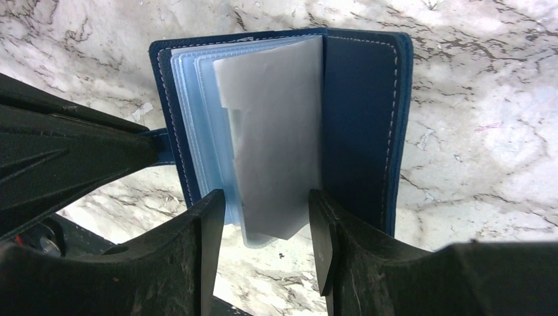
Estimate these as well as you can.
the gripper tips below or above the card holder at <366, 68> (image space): Below
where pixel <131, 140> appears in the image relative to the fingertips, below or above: Above
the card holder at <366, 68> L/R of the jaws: Right
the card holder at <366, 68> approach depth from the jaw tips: 0.7 cm
